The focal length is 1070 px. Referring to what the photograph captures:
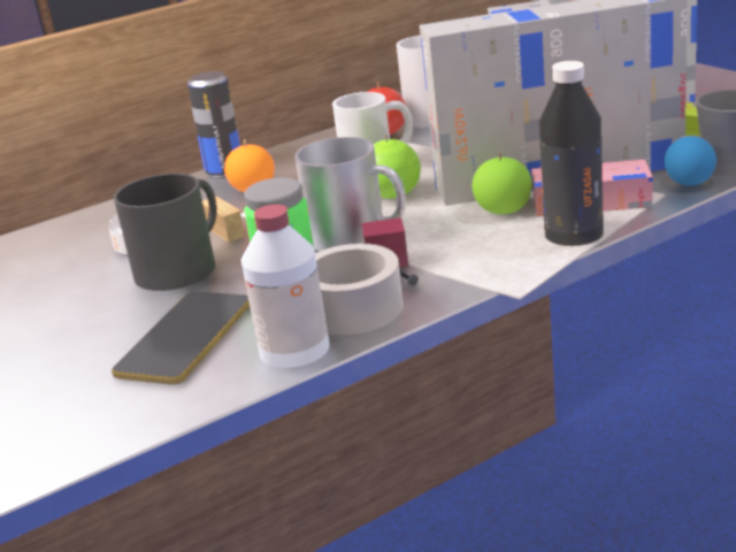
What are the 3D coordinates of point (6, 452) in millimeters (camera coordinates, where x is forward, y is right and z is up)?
(913, -308, -151)

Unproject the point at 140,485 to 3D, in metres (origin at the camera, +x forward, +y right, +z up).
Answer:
(1.782, -0.378, -0.349)

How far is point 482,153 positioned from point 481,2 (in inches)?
27.30

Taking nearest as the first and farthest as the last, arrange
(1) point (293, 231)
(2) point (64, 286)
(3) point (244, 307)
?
(1) point (293, 231)
(3) point (244, 307)
(2) point (64, 286)

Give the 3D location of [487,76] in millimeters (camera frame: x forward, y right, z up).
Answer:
(1196, 133, 223)

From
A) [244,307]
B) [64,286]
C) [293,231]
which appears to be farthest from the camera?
[64,286]

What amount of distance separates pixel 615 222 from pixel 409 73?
44.6cm

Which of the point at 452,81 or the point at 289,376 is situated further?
the point at 452,81

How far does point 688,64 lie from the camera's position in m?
1.444

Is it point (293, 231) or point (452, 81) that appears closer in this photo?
point (293, 231)

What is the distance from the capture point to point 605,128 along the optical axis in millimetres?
1244

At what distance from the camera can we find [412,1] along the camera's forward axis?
5.790 ft

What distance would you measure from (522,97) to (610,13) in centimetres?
13.1

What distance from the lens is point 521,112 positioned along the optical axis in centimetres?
122.0

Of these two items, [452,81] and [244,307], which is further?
[452,81]

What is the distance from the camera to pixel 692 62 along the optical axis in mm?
1443

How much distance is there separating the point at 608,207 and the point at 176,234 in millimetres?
475

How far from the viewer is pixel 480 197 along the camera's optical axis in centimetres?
119.8

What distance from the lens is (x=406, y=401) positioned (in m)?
2.054

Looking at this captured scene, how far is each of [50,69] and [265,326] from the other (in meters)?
0.698

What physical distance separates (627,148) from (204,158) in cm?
55.0

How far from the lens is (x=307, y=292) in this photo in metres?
0.956

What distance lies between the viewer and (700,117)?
1233 mm
